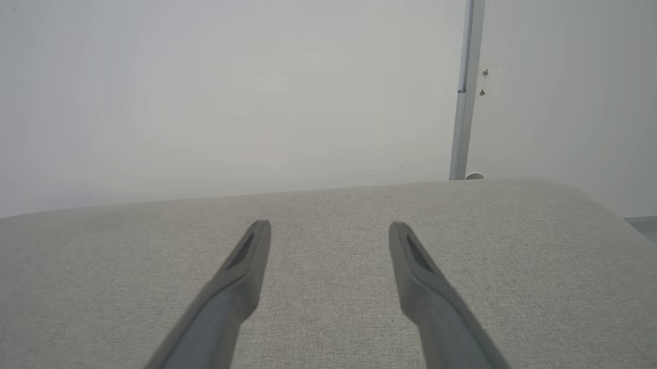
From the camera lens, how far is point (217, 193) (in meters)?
0.657

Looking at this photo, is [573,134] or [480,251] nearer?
[480,251]

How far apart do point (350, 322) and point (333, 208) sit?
179 millimetres

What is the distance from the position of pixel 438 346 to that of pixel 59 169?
82.5 centimetres

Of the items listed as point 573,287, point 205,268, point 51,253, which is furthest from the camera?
point 51,253

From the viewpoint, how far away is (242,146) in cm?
61.2

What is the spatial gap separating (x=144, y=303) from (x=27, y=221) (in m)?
0.429

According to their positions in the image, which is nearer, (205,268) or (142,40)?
(205,268)

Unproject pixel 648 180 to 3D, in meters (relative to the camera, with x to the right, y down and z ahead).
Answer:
(0.785, -0.010, 0.718)

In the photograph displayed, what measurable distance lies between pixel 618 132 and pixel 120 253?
3.195 feet

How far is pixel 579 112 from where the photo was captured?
0.640m

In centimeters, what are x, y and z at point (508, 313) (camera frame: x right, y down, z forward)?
(15.0, 10.8, 25.4)

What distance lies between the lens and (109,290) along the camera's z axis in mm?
318

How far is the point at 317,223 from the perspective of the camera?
38.7cm

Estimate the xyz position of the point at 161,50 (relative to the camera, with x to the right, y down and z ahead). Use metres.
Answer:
(-0.298, -0.239, 0.526)

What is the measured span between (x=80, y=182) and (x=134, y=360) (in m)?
0.569

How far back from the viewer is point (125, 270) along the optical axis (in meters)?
0.344

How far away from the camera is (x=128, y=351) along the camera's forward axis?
10.05 inches

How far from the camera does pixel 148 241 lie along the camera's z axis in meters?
0.392

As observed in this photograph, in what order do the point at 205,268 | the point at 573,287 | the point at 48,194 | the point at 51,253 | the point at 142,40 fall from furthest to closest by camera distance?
the point at 48,194, the point at 142,40, the point at 51,253, the point at 205,268, the point at 573,287

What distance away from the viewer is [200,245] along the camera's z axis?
1.212 ft

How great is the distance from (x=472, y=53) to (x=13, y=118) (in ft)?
3.000
